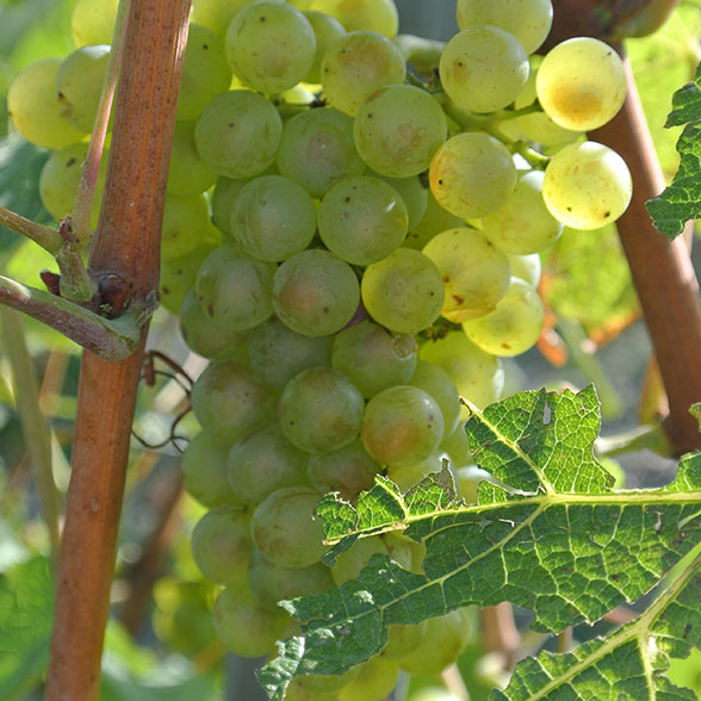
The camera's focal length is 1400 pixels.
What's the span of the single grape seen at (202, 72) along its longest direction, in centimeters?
My estimate is 1.5 cm.

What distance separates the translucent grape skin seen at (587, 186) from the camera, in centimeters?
It's roughly 21.7 cm from the lens.

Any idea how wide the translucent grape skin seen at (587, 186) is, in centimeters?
roughly 1.4 cm

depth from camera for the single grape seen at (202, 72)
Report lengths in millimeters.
It's 226 mm away.

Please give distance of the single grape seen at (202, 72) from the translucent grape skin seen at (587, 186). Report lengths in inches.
About 2.5 in apart.

